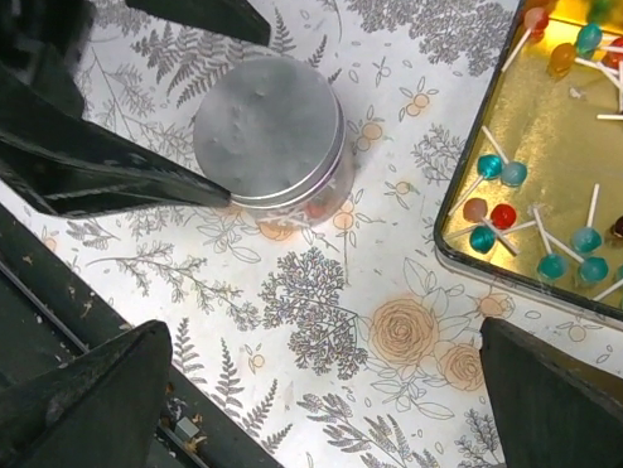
the jar camera distance: 0.285 m.
the gold tin at (579, 152) lateral side: Right.
side offset the jar: 0.028 m to the left.
